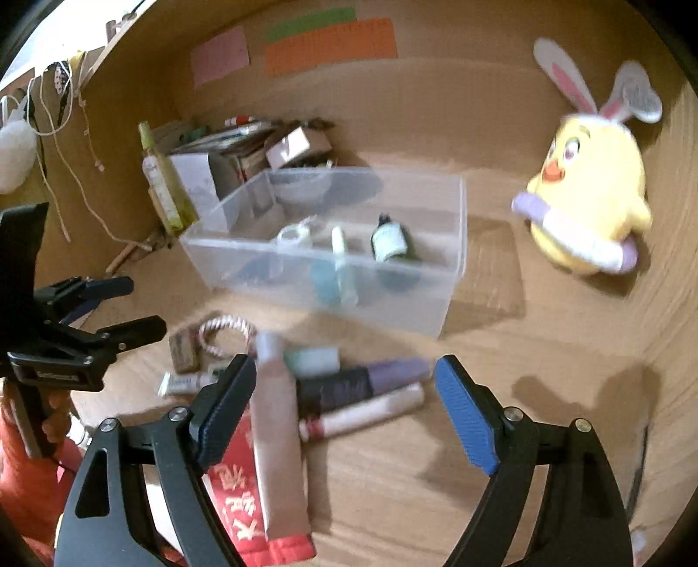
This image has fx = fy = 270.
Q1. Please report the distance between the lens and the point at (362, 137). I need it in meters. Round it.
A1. 0.35

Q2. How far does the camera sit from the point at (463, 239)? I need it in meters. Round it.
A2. 0.17

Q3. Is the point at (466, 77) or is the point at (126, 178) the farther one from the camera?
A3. point at (126, 178)

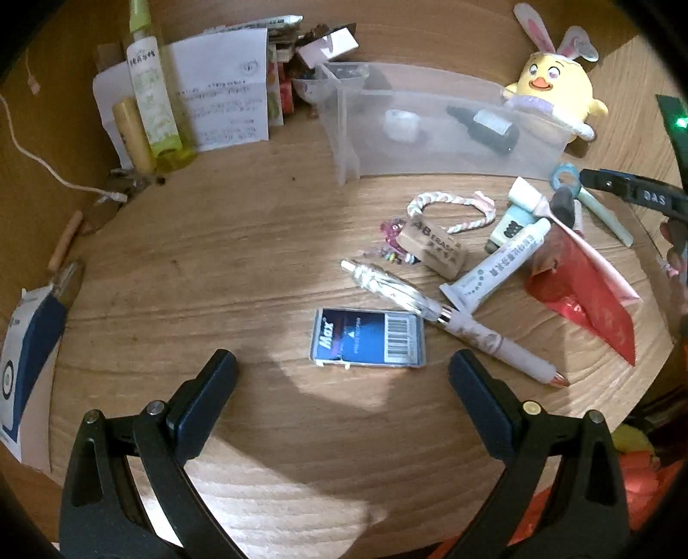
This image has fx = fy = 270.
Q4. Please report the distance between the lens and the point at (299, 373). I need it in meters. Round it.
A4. 0.11

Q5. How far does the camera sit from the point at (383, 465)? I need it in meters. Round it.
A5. 0.09

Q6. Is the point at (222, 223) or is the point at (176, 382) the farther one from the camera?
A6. point at (222, 223)

